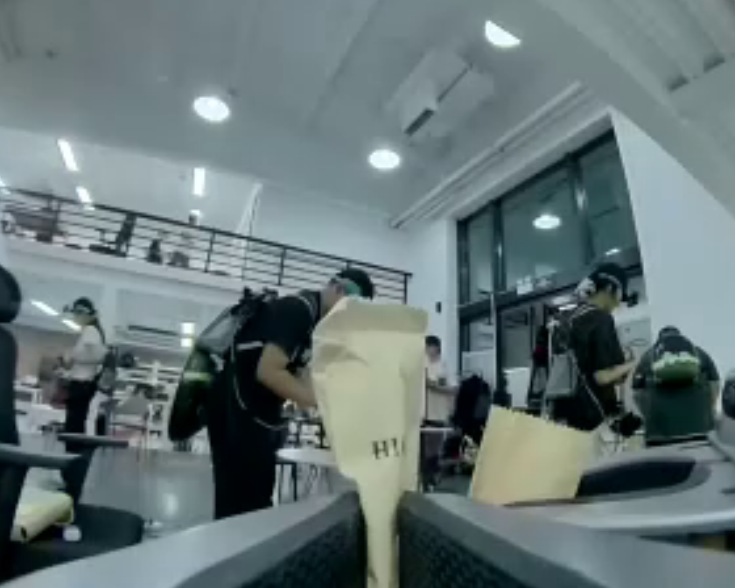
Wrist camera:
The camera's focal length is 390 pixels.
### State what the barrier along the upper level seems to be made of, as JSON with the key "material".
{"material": "metal"}

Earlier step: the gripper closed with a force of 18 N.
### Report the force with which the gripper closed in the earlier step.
The gripper closed with a force of 18 N.

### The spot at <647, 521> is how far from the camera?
~10 cm.

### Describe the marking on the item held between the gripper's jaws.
Dark printed capital letters

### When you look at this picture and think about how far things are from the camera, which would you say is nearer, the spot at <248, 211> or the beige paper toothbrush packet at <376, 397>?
The beige paper toothbrush packet at <376, 397>.

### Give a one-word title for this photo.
Workspace

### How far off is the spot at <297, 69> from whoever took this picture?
~542 cm.

